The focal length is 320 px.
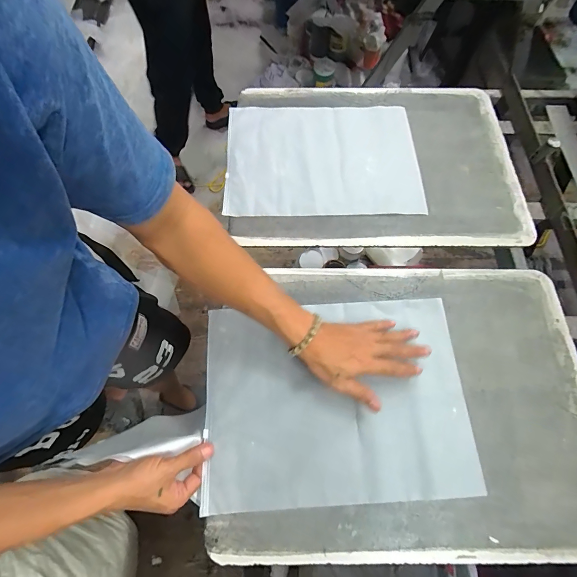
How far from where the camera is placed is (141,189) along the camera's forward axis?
0.982 feet

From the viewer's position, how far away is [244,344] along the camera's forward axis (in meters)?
0.507

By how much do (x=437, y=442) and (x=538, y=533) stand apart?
0.512 ft

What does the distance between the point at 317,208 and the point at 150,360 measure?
455 millimetres

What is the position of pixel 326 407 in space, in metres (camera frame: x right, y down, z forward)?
(0.055, 0.173, 0.470)

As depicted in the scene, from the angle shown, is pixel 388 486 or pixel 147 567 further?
pixel 147 567

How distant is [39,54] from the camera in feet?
0.588

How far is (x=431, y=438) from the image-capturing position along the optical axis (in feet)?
1.489

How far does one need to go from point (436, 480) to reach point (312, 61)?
5.949 feet

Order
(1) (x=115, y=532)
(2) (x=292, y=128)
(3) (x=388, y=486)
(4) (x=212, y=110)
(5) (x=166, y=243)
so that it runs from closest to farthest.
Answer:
(5) (x=166, y=243) < (3) (x=388, y=486) < (2) (x=292, y=128) < (1) (x=115, y=532) < (4) (x=212, y=110)

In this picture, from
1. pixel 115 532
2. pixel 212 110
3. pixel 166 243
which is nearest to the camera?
pixel 166 243

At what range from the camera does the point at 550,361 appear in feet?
1.631

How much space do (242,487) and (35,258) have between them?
369mm

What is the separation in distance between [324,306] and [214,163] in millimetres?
1347

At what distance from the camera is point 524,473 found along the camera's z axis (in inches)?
17.24

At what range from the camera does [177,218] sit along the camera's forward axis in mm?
368

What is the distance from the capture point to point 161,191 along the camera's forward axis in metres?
0.325

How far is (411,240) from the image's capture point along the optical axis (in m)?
0.581

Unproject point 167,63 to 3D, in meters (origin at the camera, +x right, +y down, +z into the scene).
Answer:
(-0.410, -0.766, 1.103)

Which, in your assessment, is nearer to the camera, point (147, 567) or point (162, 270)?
point (147, 567)

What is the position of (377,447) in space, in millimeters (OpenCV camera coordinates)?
(124, 220, 451)

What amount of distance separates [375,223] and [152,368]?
0.541 metres
